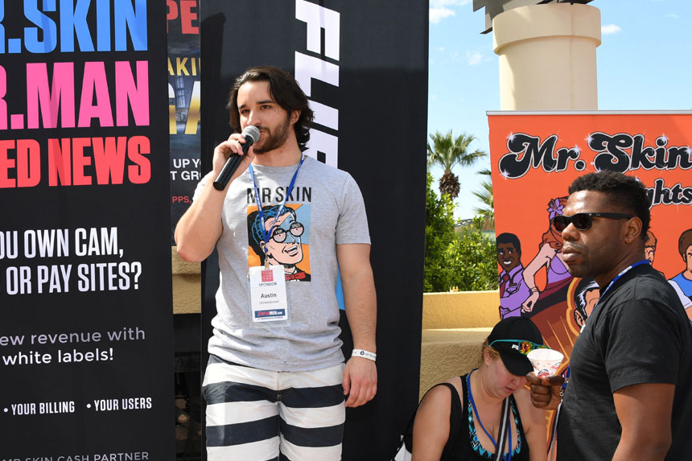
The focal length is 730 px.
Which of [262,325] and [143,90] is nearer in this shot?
[262,325]

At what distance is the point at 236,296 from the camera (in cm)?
262

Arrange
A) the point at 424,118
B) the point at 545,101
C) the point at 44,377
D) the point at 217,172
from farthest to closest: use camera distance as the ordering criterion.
the point at 545,101, the point at 424,118, the point at 44,377, the point at 217,172

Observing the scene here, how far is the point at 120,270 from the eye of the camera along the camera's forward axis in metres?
2.95

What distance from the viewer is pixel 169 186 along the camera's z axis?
300cm

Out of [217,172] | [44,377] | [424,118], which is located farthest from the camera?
[424,118]

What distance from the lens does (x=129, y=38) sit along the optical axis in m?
3.01

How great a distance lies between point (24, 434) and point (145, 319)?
0.67m

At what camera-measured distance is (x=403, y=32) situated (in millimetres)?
3418

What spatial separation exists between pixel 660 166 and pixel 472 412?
1.72 meters

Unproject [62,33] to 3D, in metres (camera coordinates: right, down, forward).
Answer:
(-1.17, -0.82, 2.96)

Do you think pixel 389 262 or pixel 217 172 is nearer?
pixel 217 172

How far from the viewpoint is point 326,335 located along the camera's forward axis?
8.73 ft

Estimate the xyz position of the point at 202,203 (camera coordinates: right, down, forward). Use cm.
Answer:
(-49, -9, 248)

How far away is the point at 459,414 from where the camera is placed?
2916 millimetres

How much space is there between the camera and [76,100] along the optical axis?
2955 mm

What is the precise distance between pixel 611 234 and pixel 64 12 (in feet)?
7.56

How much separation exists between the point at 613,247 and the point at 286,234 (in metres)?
1.14

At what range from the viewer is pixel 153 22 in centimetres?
303

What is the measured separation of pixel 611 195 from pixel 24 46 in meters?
2.34

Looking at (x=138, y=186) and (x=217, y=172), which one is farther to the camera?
(x=138, y=186)

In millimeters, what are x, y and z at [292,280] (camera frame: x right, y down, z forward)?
(-194, 180, 2615)

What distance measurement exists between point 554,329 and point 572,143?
936mm
